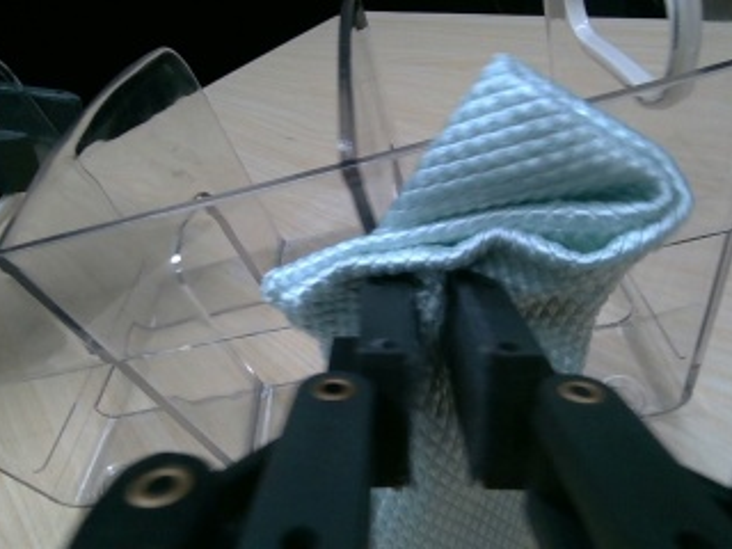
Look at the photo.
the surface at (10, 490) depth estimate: 0.223 metres
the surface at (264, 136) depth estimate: 0.431 metres
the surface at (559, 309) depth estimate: 0.095 metres
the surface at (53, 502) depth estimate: 0.212 metres
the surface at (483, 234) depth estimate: 0.090 metres
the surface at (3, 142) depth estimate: 0.193 metres
